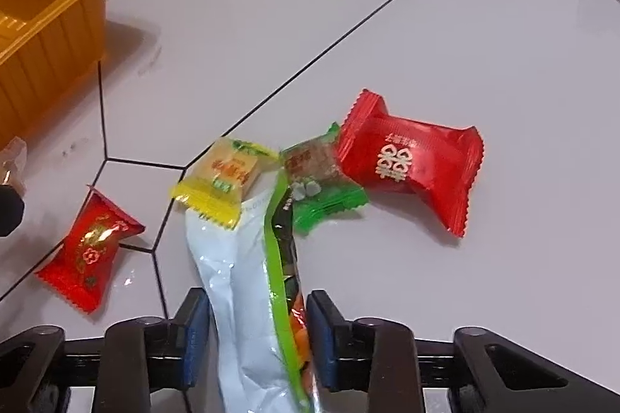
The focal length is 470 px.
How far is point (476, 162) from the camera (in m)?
0.184
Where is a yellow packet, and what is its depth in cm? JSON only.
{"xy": [214, 188], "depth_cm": 19.9}
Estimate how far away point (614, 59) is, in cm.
23.2
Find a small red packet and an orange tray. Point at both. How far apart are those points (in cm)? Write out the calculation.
Small red packet: at (383, 151), depth ≈ 18.5 cm
Orange tray: at (4, 26), depth ≈ 33.0 cm
Offset in the image plane ≈ 28.4 cm
Depth offset = 33.0 - 18.5 = 14.5 cm
Distance = √(offset in the image plane² + depth offset²) = √(28.4² + 14.5²) = 31.9 cm
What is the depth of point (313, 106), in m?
0.236
